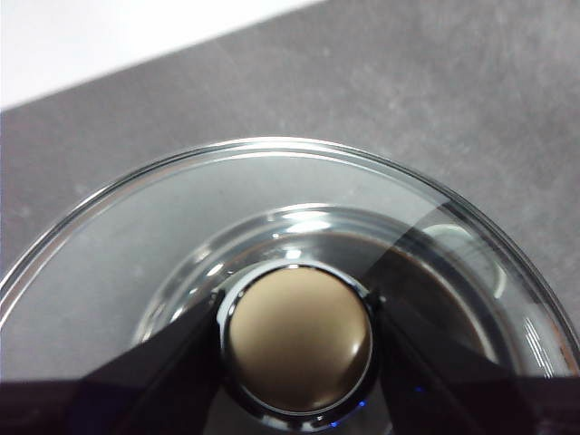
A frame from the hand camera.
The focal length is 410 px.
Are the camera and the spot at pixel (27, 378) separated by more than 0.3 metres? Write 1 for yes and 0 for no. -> 0
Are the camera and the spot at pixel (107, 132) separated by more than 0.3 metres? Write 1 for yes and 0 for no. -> 1
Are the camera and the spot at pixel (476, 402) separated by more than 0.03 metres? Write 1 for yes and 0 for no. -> 1
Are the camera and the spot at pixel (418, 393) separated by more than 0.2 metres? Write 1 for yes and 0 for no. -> 0
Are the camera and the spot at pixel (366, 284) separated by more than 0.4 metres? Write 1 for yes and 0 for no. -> 0
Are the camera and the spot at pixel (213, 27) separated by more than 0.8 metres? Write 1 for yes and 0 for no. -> 0
